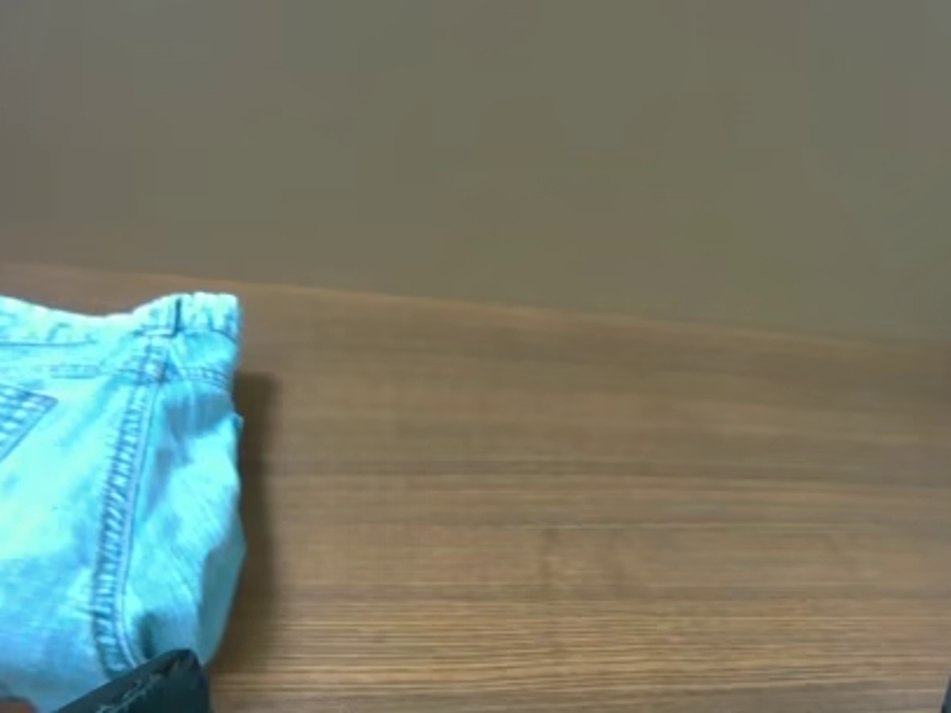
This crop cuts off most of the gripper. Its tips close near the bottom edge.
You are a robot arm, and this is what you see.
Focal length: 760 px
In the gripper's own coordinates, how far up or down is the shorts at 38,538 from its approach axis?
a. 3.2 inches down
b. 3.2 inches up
a
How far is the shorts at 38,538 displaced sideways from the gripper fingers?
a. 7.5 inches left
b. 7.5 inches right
a
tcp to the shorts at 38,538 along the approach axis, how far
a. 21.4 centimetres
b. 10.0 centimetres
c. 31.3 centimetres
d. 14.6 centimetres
d
